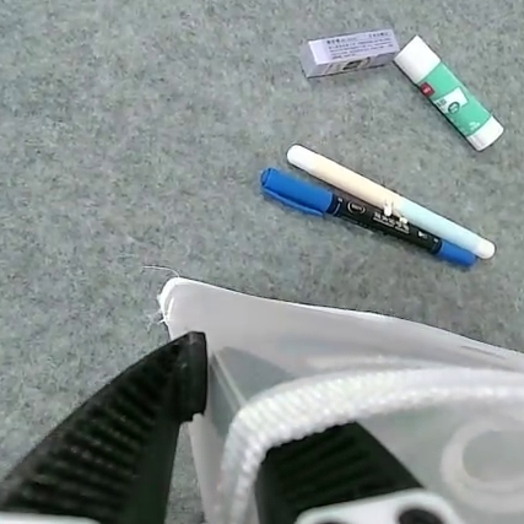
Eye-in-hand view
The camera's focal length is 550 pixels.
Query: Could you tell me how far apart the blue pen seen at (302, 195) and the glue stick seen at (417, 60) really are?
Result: About 105mm
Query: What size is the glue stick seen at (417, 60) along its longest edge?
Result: About 74mm
